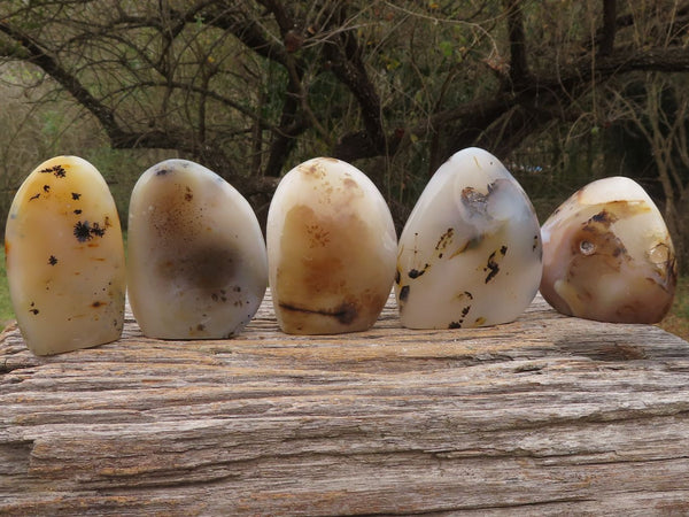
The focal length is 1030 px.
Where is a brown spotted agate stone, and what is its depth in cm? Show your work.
Pixel: (64, 257)
Edges: (60, 156), (69, 349)
Size in the image = sqrt((69 - 60)**2 + (349 - 156)**2) = 193 px
Physical size ~ 7.9 cm
Distance from the camera = focal length * physical size / size in the image = 1030 * 7.9 / 193 = 42.2 cm
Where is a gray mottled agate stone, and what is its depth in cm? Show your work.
Pixel: (192, 254)
Edges: (176, 160), (208, 337)
Size in the image = sqrt((208 - 176)**2 + (337 - 160)**2) = 180 px
Physical size ~ 7.6 cm
Distance from the camera = focal length * physical size / size in the image = 1030 * 7.6 / 180 = 43.5 cm
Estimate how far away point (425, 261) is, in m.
0.454
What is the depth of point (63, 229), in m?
0.416
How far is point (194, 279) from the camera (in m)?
0.434
